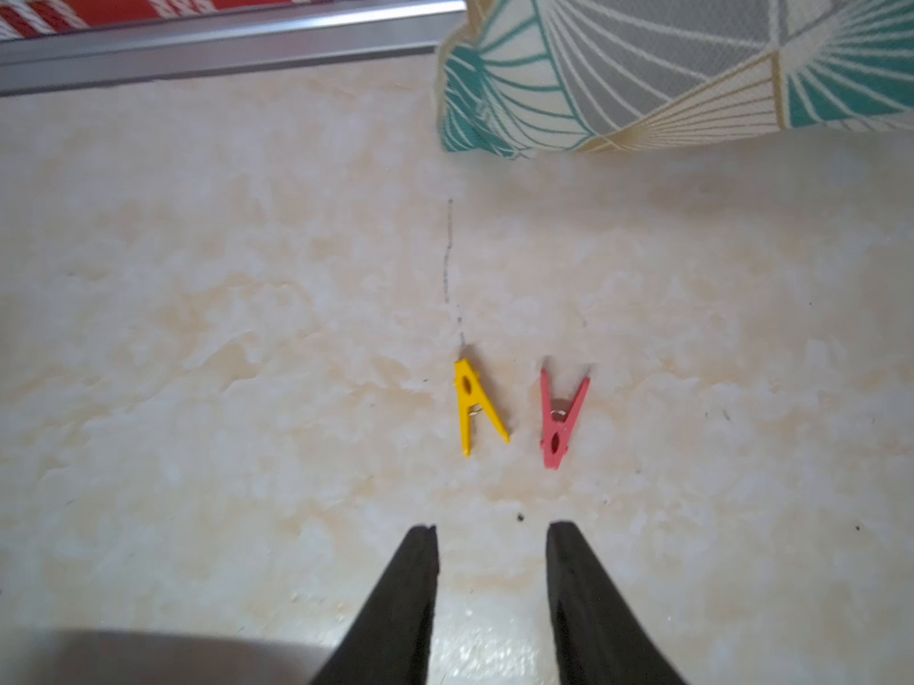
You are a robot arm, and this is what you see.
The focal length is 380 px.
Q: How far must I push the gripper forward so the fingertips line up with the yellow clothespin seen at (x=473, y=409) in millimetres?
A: ~135 mm
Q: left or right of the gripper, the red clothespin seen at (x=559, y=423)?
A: Right
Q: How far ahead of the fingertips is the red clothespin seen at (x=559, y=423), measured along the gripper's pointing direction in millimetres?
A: ~122 mm
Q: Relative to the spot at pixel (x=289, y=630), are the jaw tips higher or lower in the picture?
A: Higher
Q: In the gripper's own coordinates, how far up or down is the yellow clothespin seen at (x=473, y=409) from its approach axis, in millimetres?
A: Down 58 mm
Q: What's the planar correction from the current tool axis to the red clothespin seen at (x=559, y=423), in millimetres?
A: Right 43 mm; down 58 mm
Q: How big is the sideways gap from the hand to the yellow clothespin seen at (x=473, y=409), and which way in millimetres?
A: Left 9 mm
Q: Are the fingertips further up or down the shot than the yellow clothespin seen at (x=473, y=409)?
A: Down
